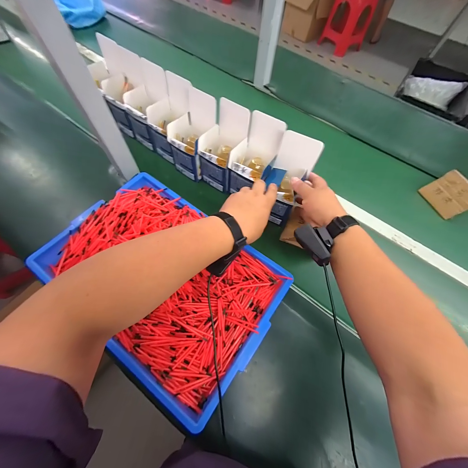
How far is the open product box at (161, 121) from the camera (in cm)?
52.8
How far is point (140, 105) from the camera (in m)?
0.500
